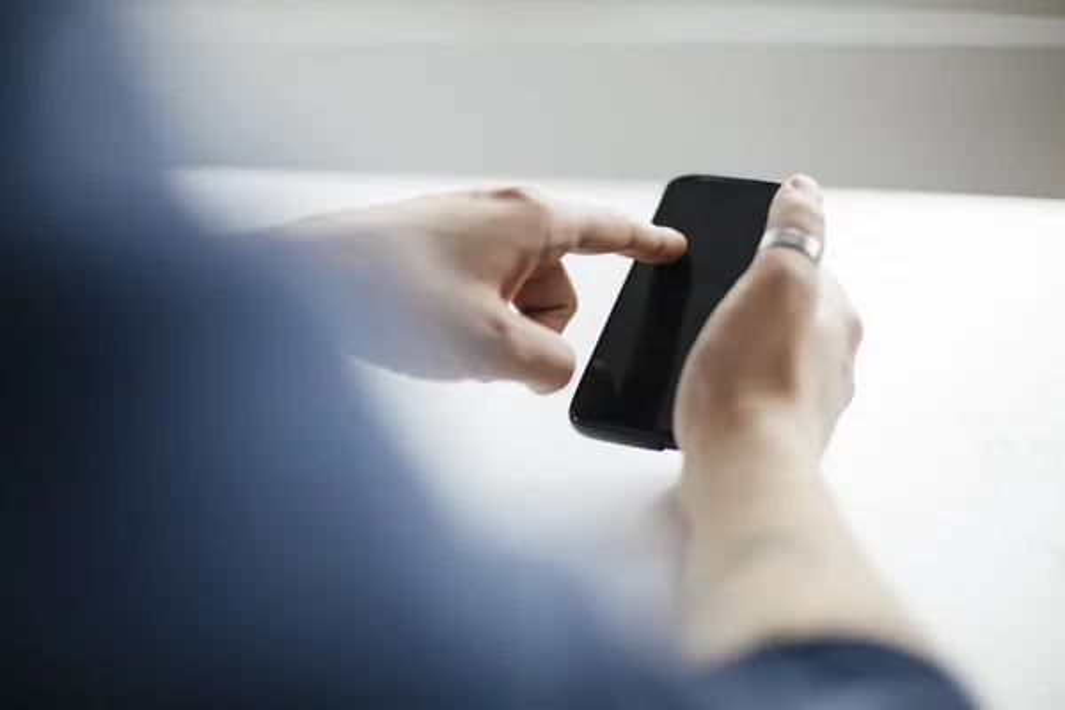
What's the camera's distance to the smartphone in centimeters? Leave out the unit.

65.7

Using depth, how far is the silver ring at [794, 242] from the smartphone at [670, 311] in centimeters? Leave out the unit.

6.9

Length of the silver ring in centimeters? Leave out the unit.

2.2

